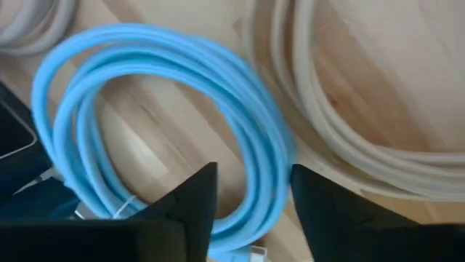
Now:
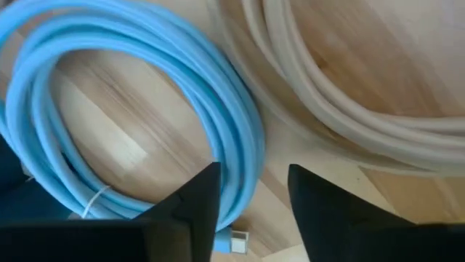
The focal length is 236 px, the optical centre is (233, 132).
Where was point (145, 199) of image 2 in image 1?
hidden
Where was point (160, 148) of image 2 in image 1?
[184, 165]
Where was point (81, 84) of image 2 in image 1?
[121, 105]
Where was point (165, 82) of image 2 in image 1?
[197, 108]
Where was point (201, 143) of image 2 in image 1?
[223, 161]
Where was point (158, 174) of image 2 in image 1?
hidden
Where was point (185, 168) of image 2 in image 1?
hidden
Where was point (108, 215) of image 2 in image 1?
hidden
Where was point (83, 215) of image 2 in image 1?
hidden
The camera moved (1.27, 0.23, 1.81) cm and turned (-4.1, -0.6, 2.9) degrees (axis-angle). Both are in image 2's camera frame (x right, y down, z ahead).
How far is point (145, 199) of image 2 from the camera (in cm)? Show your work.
In image 1: hidden, so can't triangulate
Estimated depth ≈ 15.4 cm
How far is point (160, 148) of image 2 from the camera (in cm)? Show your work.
In image 1: (184, 165)
Lens distortion: small
Corrected for the turn = (184, 165) rotated by (4.1, 0.6, -2.9) degrees = (188, 150)
Disparity in x = 188 - 160 = 28 px
Pixels from centre = 188 - 233 = -45 px
Depth = (focal length × move right - pixels from centre × move ahead) / disparity = (236 × 1.27 - (-45) × 1.81) / 28 = (299.72 - (-81.45)) / 28 = 381.17 / 28 = 13.6 cm
